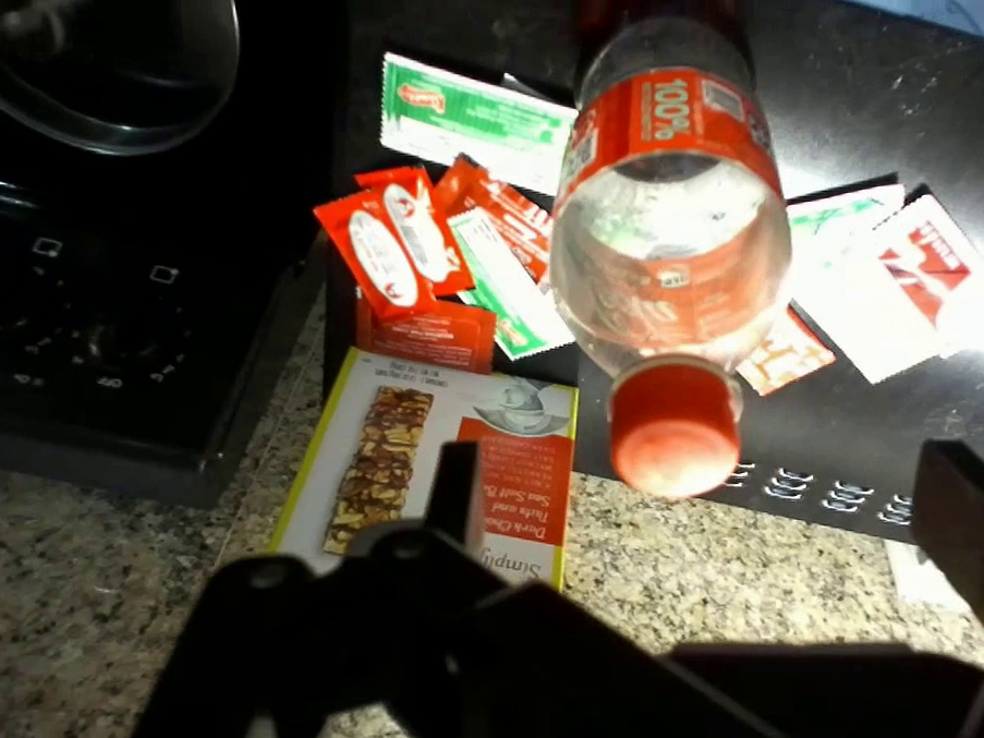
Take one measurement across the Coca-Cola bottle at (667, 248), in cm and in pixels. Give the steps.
True size: about 7.4 cm
Endpoints: (550, 248), (791, 248)
Size in the image = 791 - 550 = 241 px
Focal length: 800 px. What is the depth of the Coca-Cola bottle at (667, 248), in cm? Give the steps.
Depth = focal length * true size / size in the image = 800 * 7.4 / 241 = 24.6 cm
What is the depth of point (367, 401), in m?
0.43
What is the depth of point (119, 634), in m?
0.46
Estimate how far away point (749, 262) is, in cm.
23.5
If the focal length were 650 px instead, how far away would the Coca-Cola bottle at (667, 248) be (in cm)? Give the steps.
Depth = focal length * true size / size in the image = 650 * 7.4 / 241 = 20.0 cm
